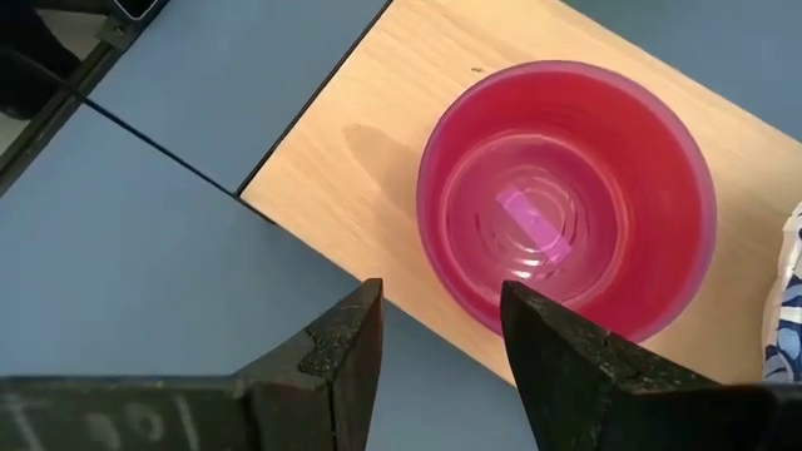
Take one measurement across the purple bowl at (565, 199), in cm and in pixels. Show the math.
Actual span: about 12.1 cm
Opposite edges: (418, 192), (716, 206)
Apparent span = sqrt((716 - 418)^2 + (206 - 192)^2) = 298 px
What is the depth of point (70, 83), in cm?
26.4
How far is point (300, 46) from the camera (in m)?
0.28
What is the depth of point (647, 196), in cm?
18.4
